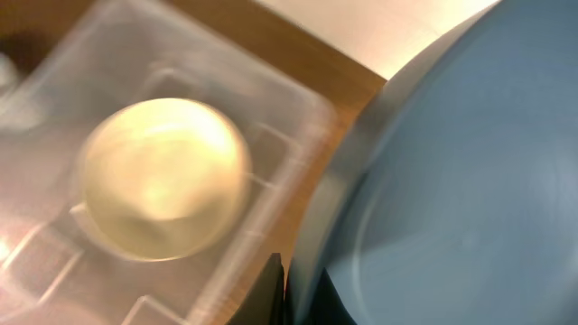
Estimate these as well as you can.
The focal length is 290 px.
Which would the camera see as farther away: point column 397, row 26 or point column 205, row 75?
The farther one is point column 205, row 75.
distance from camera to point column 66, row 219?
Estimated at 0.391 meters.
In this picture, how far from the camera is point column 230, row 109?
Depth: 0.446 meters.
I need to know if point column 16, row 233 is closer than 0.6 meters to the camera.
yes
